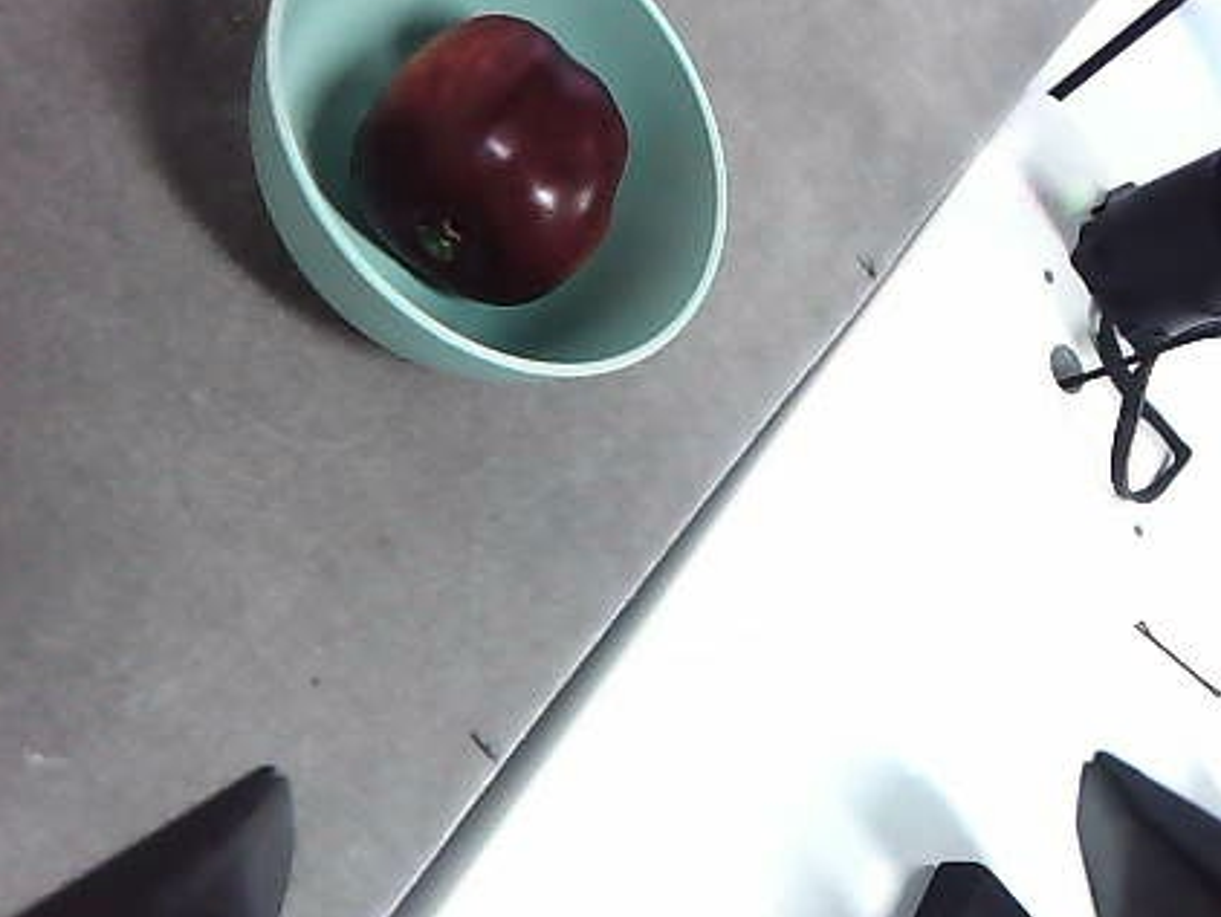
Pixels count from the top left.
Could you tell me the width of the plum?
about 6.1cm
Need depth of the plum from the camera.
about 30.6cm
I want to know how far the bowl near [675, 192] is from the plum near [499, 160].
about 5.9cm
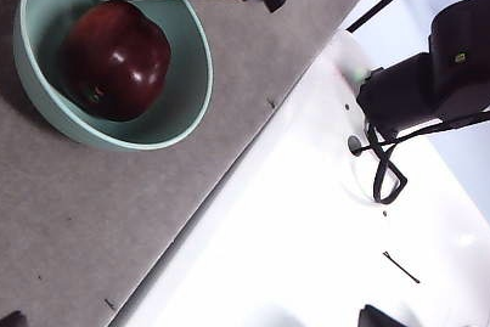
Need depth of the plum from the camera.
about 30.5cm
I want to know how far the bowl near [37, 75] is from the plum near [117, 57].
about 5.2cm
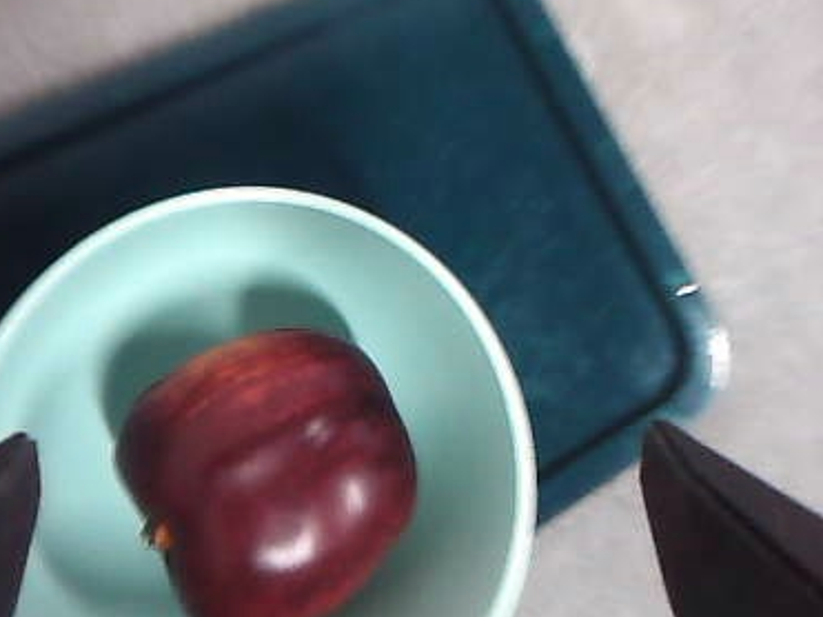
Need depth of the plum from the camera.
about 21.0cm
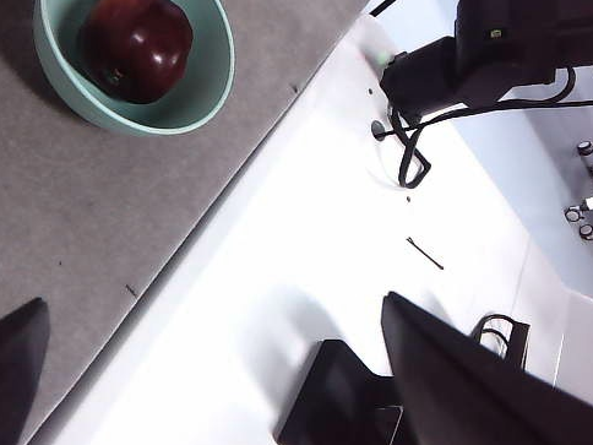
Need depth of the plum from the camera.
about 30.7cm
